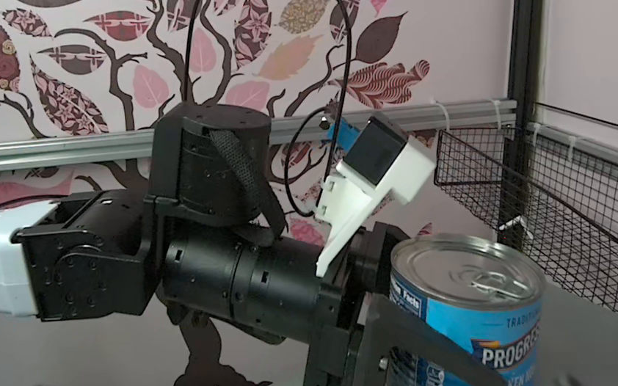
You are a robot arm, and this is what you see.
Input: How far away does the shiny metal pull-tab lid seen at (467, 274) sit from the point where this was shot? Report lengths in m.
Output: Maybe 0.28 meters.
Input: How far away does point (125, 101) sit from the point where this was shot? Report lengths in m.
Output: Maybe 0.66 meters.
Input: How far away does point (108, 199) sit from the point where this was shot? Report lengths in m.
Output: Maybe 0.36 meters.
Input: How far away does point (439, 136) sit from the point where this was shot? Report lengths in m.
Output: Maybe 0.77 meters.
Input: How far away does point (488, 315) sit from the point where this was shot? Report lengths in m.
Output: Maybe 0.26 meters.
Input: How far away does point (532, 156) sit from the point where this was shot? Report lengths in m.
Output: Maybe 0.79 meters.
